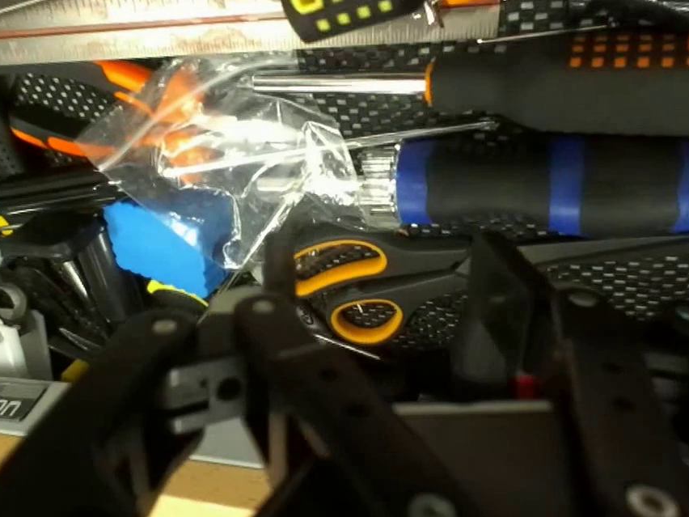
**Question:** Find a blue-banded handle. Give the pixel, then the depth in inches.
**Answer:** <563, 183>, 9.6 in

